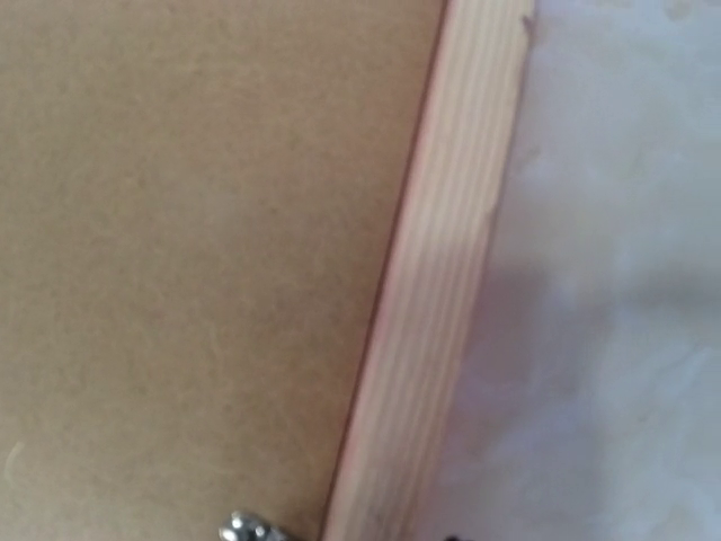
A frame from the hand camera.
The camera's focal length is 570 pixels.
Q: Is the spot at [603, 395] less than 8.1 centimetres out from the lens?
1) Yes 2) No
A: 2)
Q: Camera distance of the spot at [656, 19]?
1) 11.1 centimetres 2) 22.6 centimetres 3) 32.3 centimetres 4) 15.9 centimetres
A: 1)
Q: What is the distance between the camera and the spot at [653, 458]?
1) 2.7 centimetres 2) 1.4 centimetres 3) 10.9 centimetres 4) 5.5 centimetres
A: 3)
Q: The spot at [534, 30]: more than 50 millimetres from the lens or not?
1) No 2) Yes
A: 2)
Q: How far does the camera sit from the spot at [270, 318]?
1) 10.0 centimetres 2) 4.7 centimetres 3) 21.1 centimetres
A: 1)
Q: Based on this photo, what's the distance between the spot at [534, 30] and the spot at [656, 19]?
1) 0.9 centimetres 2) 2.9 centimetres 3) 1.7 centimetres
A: 2)
